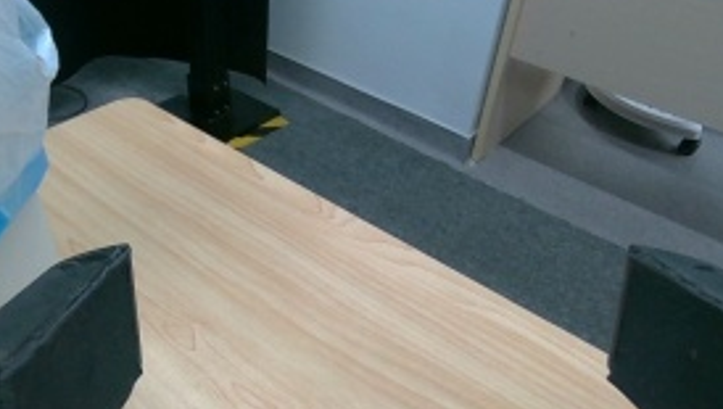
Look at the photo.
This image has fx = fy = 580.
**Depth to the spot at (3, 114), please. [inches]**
8.4

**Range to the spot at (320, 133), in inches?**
67.0

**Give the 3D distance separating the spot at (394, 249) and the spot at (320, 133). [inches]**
49.7

